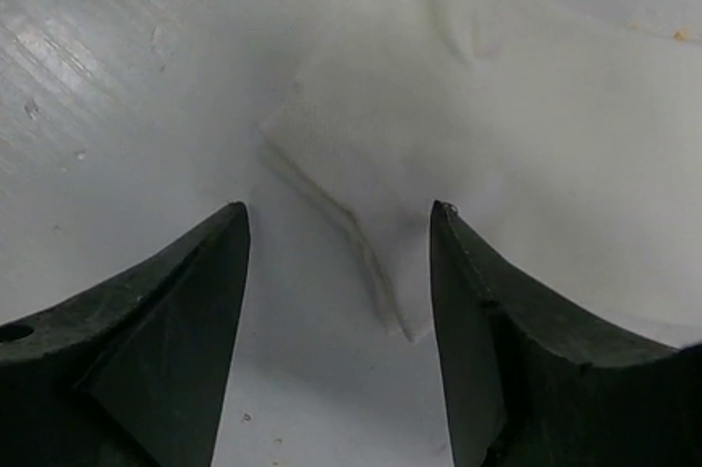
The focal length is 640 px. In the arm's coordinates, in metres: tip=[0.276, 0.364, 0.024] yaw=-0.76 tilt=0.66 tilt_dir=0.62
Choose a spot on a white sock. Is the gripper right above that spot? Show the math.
White sock: pixel (602, 151)
Going straight down, the gripper lands at: (331, 204)
Offset right in the image ≈ 0.072 m
Offset up in the image ≈ 0.011 m
Image right, in the arm's axes = (cos(yaw), sin(yaw)) = (cos(-0.76), sin(-0.76)) = (0.725, -0.689)
Image up, in the arm's axes = (-sin(yaw), cos(yaw)) = (0.689, 0.725)
Move = offset right × image right + offset up × image up = 0.072 × (0.725, -0.689) + 0.011 × (0.689, 0.725) = (0.060, -0.042) m
Goal = tip + move = (0.276, 0.364) + (0.060, -0.042) = (0.336, 0.322) m
Length of the move = √(0.060² + (-0.042)²) = 0.073 m
Lined up (within 0.02 m)? 0.073 ≥ 0.02, so no
